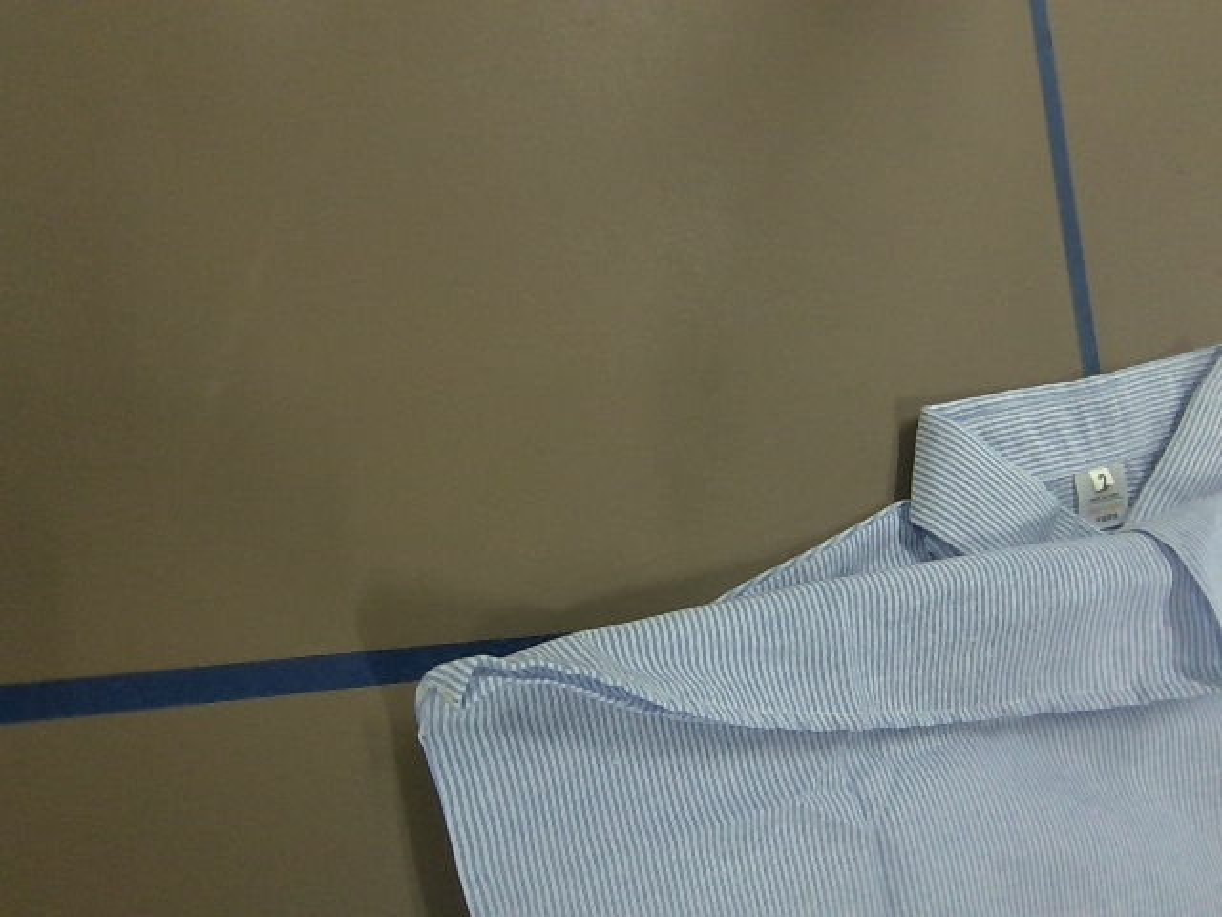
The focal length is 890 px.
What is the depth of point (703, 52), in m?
0.32
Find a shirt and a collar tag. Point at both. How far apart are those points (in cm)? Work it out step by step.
Shirt: pixel (974, 734), depth ≈ 31.2 cm
Collar tag: pixel (1100, 486), depth ≈ 34.9 cm
Offset in the image plane ≈ 10.8 cm
Depth offset = 34.9 − 31.2 = 3.7 cm
Total distance = √(offset in the image plane² + depth offset²) = √(10.8² + 3.7²) = 11.4 cm
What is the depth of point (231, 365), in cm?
25.2
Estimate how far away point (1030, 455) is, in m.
0.34
